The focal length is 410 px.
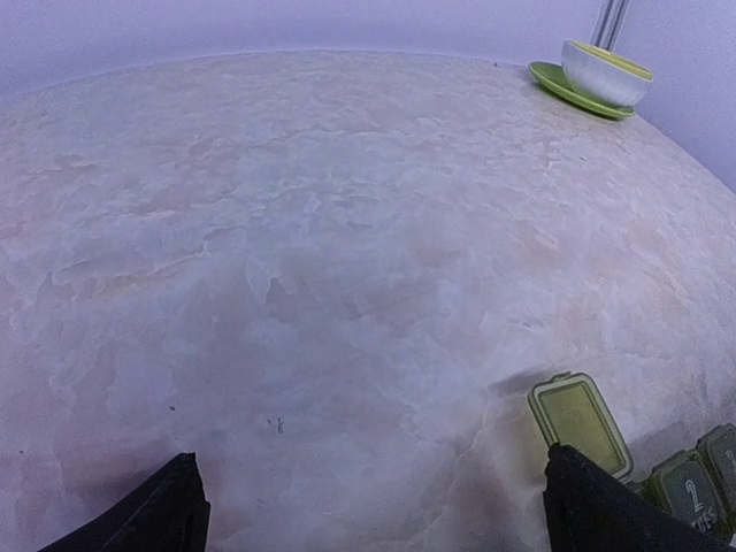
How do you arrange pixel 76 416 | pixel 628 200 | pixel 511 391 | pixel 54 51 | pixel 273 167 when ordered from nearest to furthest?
pixel 76 416 < pixel 511 391 < pixel 273 167 < pixel 628 200 < pixel 54 51

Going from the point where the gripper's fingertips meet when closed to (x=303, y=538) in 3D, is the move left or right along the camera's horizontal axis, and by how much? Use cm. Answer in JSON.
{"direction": "left", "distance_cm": 2.0}

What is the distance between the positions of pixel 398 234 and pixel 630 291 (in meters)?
0.132

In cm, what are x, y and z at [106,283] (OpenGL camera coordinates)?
(-11.3, -0.3, -15.0)

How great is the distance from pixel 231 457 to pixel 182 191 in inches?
5.72

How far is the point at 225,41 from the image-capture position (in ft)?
1.306

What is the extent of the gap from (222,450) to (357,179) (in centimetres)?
16.0

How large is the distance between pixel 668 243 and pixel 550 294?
141mm

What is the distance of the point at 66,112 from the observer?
0.265m

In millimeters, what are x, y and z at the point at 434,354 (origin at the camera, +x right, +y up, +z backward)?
(24, -29, -149)

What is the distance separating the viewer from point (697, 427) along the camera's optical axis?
0.439 feet

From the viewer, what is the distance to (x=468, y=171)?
24.8 cm

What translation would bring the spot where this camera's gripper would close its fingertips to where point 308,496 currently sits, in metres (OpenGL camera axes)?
(-0.019, -0.014, -0.013)

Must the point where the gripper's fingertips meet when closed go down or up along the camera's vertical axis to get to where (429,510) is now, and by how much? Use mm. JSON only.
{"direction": "down", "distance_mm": 20}

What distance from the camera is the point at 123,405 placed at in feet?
0.381

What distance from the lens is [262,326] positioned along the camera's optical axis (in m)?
0.148

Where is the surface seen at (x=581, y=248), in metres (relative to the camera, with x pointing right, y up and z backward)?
(0.120, 0.016, -0.210)

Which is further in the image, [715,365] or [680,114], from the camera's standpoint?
[680,114]

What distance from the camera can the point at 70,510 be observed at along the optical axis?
8.7 centimetres

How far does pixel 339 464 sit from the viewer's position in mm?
116

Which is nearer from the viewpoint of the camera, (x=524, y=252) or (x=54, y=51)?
(x=524, y=252)

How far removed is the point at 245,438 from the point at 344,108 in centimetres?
25.2

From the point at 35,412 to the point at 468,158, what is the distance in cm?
27.6

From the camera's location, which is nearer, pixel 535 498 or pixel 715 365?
pixel 535 498

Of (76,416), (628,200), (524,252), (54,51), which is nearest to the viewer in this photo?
(76,416)

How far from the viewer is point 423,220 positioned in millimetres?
206

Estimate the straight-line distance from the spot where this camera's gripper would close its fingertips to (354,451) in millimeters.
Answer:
26
